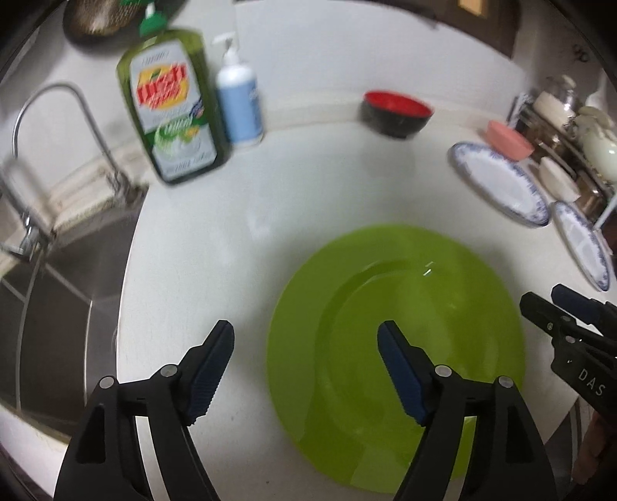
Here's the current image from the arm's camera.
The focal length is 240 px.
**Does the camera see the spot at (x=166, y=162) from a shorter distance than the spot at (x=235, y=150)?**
yes

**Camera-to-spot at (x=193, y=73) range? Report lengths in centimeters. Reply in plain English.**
Looks like 17.9 centimetres.

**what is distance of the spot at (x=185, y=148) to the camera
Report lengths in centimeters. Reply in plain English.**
I'd estimate 24.8 centimetres.

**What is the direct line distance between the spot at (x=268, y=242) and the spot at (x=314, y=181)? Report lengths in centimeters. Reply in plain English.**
Looks like 10.4 centimetres.

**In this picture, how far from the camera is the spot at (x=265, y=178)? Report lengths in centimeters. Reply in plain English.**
I'd say 28.3 centimetres.

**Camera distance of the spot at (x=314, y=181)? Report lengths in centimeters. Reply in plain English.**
The camera is 27.5 centimetres from the spot at (x=314, y=181).

